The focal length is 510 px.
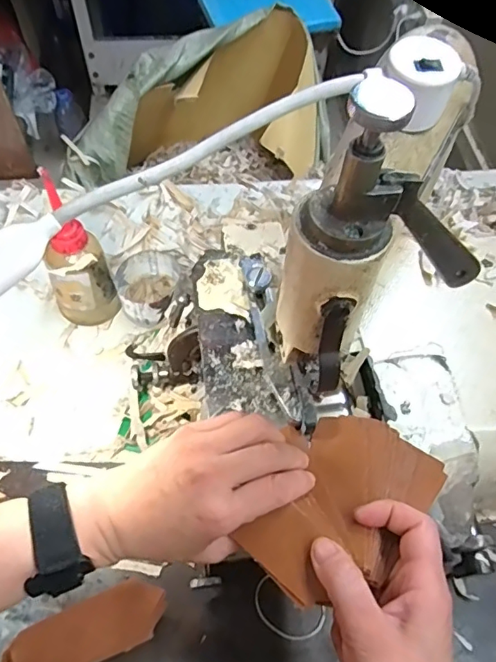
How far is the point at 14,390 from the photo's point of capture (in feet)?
1.680

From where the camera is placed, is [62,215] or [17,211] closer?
[62,215]

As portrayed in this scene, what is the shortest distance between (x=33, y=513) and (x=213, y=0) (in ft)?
4.665

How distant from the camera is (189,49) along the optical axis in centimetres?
99.0

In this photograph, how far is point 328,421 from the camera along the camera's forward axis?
0.364 meters

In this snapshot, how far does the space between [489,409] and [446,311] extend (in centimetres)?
8.8

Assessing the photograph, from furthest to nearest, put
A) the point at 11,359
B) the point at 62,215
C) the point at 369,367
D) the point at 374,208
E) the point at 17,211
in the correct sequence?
the point at 17,211 > the point at 11,359 > the point at 369,367 > the point at 62,215 > the point at 374,208

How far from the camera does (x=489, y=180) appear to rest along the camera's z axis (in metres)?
0.684

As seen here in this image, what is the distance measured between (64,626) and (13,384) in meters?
0.236

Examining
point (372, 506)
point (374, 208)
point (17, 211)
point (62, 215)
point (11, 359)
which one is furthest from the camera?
point (17, 211)

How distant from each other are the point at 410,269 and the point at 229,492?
0.258m

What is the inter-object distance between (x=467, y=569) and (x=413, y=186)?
1.069 ft

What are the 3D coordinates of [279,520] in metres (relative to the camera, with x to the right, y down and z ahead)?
(0.019, 0.114, 0.310)

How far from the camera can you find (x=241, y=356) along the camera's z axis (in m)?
0.390

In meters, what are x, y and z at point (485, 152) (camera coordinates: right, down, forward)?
(0.487, -0.366, 1.053)

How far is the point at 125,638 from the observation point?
0.387m

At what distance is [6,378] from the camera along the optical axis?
0.518m

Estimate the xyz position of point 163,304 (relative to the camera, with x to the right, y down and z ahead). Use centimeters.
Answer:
(-8.5, -2.7, 51.7)

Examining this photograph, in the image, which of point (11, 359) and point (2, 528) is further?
point (11, 359)

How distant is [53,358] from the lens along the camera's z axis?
1.753ft

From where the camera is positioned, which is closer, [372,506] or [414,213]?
[414,213]

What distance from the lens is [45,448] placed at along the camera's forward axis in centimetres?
48.3

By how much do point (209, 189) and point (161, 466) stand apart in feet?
1.463
